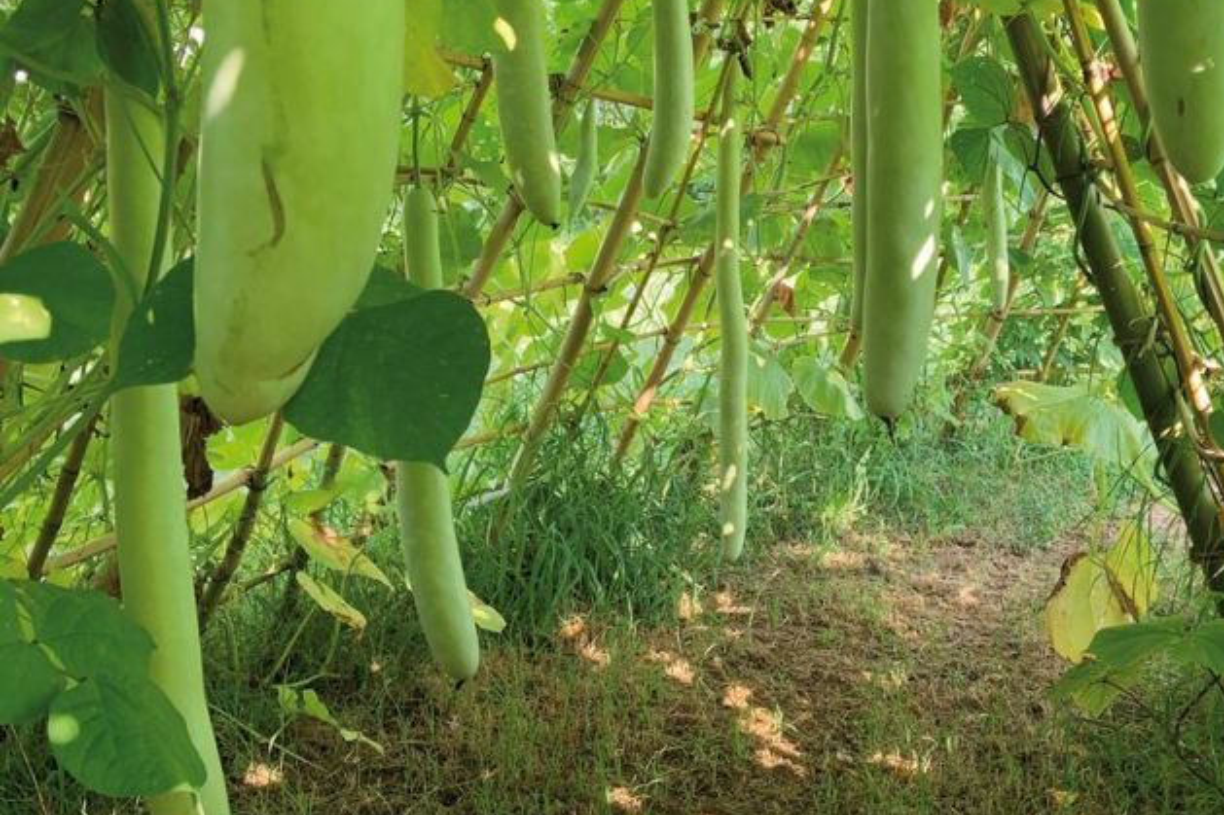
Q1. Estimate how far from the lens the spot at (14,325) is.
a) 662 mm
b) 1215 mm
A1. b

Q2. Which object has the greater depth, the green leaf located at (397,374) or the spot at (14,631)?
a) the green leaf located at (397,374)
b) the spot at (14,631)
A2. b

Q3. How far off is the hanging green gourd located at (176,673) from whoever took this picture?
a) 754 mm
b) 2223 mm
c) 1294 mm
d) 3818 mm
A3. c

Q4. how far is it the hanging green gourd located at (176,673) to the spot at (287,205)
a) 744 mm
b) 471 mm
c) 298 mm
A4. a

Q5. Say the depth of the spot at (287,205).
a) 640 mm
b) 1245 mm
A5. a

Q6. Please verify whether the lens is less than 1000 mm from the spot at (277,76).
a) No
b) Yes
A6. b

